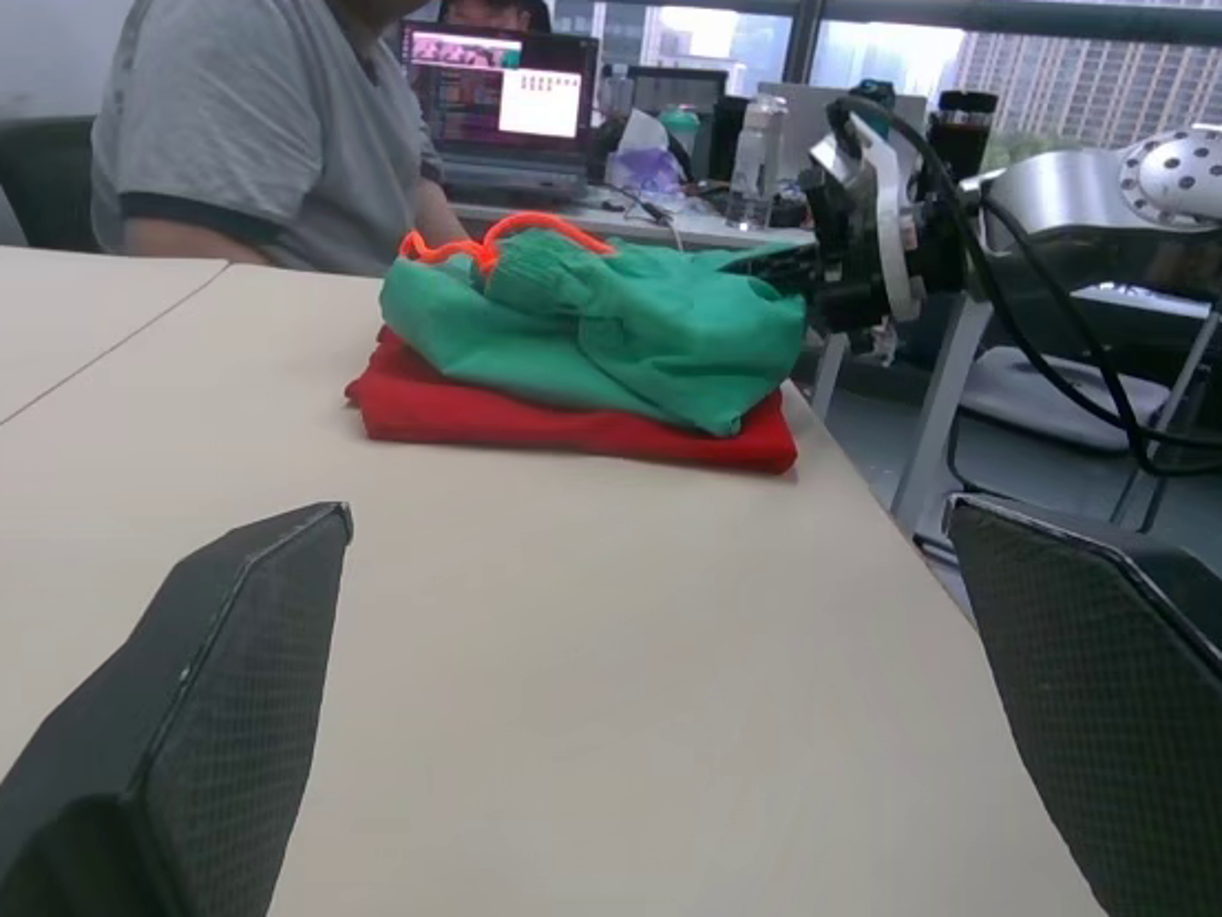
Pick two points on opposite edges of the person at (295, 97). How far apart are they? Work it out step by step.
Physical size ≈ 31.5 cm
Edges: (104, 91), (415, 102)
Size in the image = √((415 − 104)² + (102 − 91)²) = 311 px
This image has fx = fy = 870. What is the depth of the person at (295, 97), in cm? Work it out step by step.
Depth = focal length × physical size / size in the image = 870 × 31.5 / 311 = 88.1 cm
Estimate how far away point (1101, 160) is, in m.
0.396
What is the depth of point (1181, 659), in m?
0.064
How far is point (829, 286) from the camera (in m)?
0.442
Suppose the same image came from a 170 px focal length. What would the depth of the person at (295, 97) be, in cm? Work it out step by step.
Depth = focal length × physical size / size in the image = 170 × 31.5 / 311 = 17.2 cm
